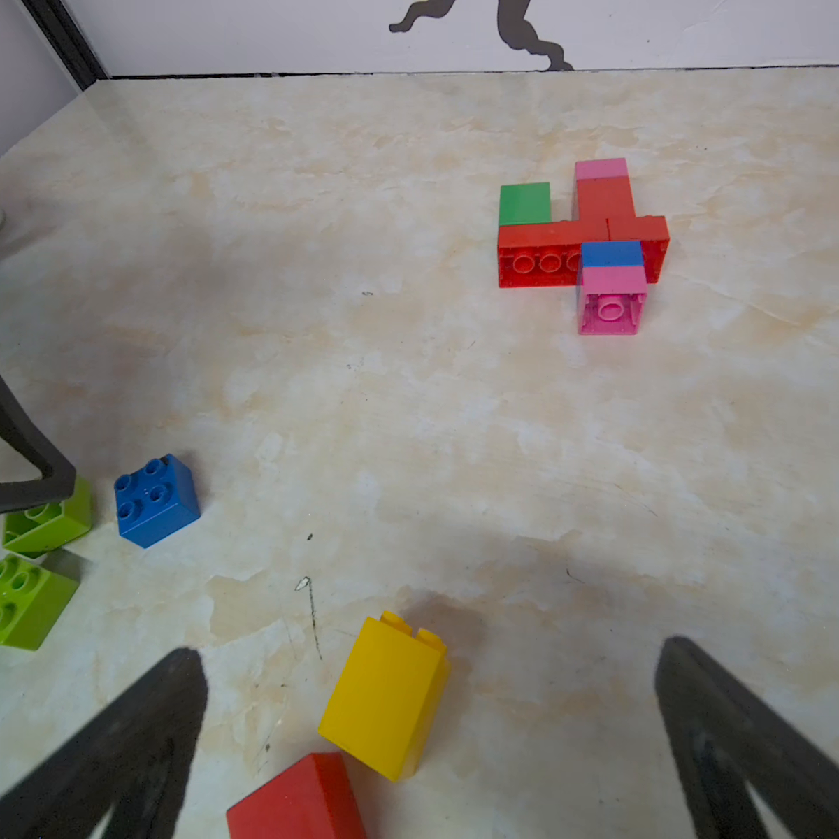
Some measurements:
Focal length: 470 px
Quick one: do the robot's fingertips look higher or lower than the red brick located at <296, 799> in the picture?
Higher

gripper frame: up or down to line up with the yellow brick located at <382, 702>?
Down

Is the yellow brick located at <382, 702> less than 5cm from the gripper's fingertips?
No

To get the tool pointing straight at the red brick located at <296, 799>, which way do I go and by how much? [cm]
4.5cm to the left, then 9.1cm down

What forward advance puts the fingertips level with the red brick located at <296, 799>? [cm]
2.2cm

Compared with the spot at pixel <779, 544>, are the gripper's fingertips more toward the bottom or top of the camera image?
Bottom

